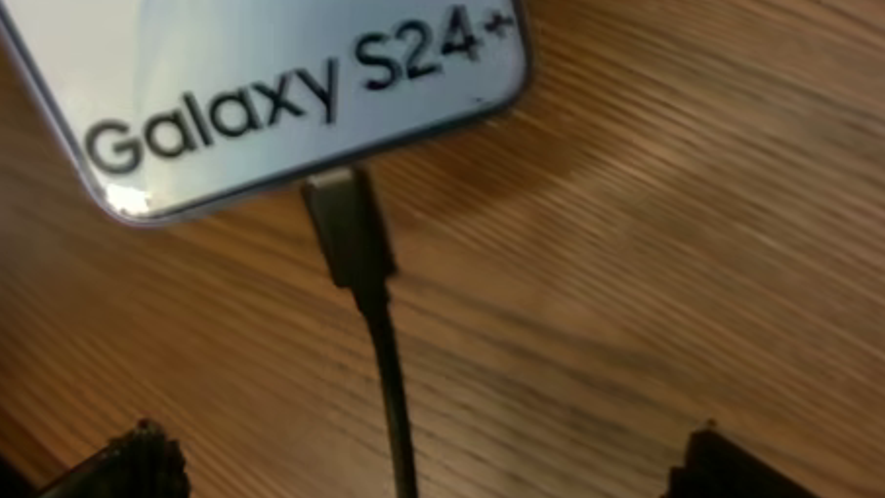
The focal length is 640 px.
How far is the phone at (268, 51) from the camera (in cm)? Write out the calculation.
Actual size ~ 7.5 cm
Edges: (14, 51), (528, 51)
Size in pixels = 528 - 14 = 514 px
Distance from the camera = focal length * actual size / size in pixels = 640 * 7.5 / 514 = 9.3 cm
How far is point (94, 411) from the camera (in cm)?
28.3
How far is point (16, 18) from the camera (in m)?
0.090
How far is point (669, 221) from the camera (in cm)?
19.5
